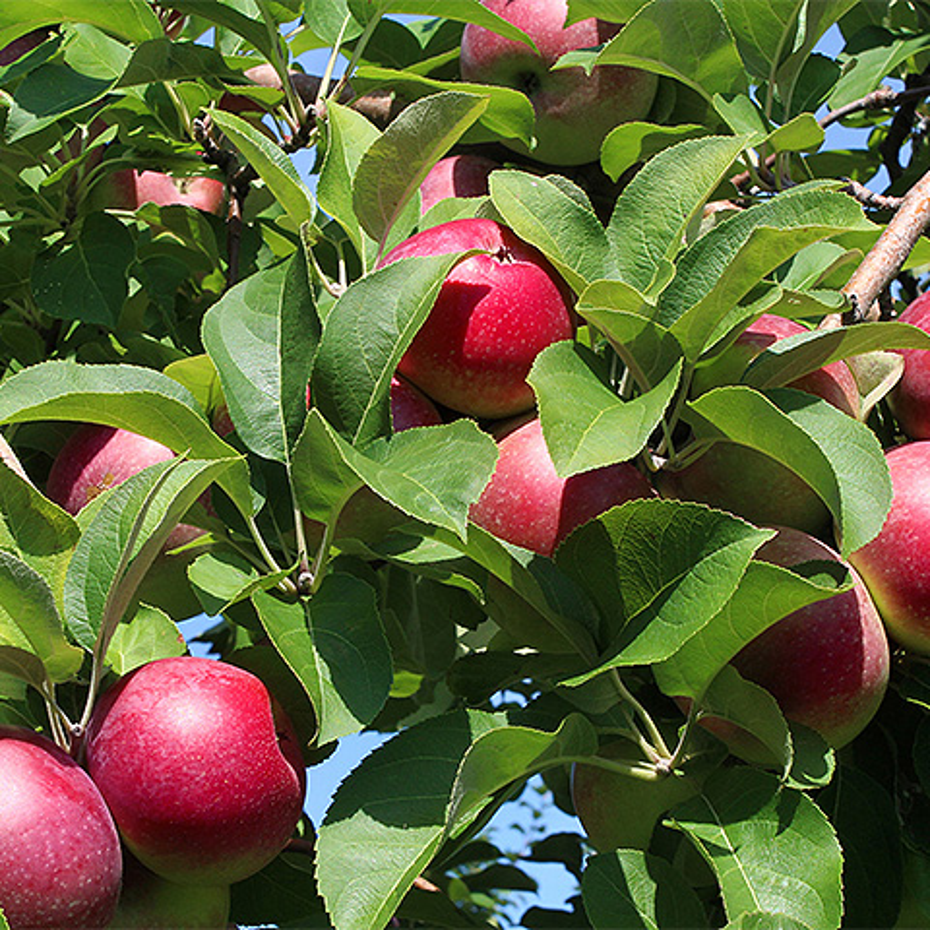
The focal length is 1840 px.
Please report the distance between the lens and the ripe apple at <196, 770>. (in cm) Digits only.
Answer:
57.5
Depth to the green leaf at <657, 574>, please. (in cm) Digits only.
Answer:
59.3
What distance separates pixel <436, 382> from the camera? (in cm) Digits only.
Answer:
66.2
Give me the range from the camera to pixel <524, 498>. (in cm) Digits only.
Answer:
63.6
what depth is pixel <593, 301> at
(in cm) Digits only.
Answer:
61.6
How far does pixel <524, 498> sit from the green leaf at <657, 574>? (in cm) Digits only.
Answer:
6.4
i need the depth for pixel <541, 210>
(in cm) Digits only.
Answer:
64.6
